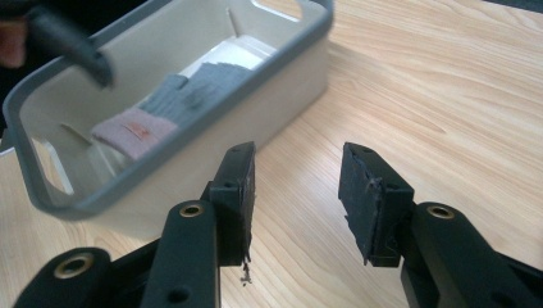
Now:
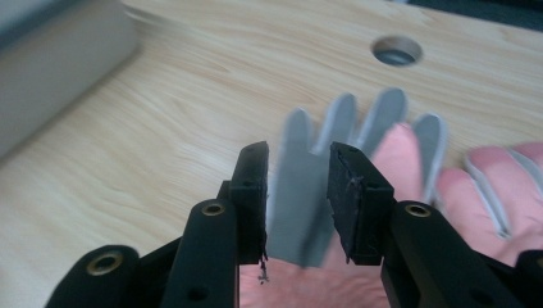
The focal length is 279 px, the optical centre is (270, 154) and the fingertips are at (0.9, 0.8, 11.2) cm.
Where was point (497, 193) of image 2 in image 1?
out of view
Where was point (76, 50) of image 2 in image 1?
[281, 93]
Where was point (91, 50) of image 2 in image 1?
[292, 92]
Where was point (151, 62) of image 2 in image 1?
[340, 104]
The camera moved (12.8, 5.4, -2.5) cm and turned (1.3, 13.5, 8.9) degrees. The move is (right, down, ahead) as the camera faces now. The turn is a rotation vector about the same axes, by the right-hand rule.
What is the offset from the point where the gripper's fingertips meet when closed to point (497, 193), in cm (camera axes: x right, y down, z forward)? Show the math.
In image 1: out of view, so can't triangulate
Estimated depth ≈ 16.3 cm
Right of the camera = (x - centre x) · depth / focal length = (497 - 270) · 16.3 / 279 = 13.3 cm
Down from the camera = (y - centre y) · depth / focal length = (193 - 154) · 16.3 / 279 = 2.3 cm
From the fingertips = (right, down, depth) - fingertips = (13.3, 2.3, 16.3) - (0.9, 0.8, 11.2) = (12.4, 1.5, 5.1) cm
Between the fingers? no
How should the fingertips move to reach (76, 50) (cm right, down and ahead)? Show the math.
In image 1: (281, 93)
Lens distortion: small
With the camera's turn undone = (281, 93) rotated by (-1.3, -13.5, -8.9) degrees = (206, 102)
Parallax in x = 206 - 76 = 130 px
Pixels from centre = 206 - 270 = -64 px
Depth = (focal length · move right - pixels from centre · move ahead) / parallax = (279 · 12.8 - (-64) · (-2.5)) / 130 = (3571.2 - 160) / 130 = 3411.2 / 130 = 26.2 cm
Right of the camera ≈ -18.5 cm
Down from the camera ≈ -9.9 cm
From the fingertips = (right, down, depth) - fingertips = (-18.5, -9.9, 26.2) - (0.9, 0.8, 11.2) = (-19.4, -10.7, 15.0) cm
Between the fingers? no
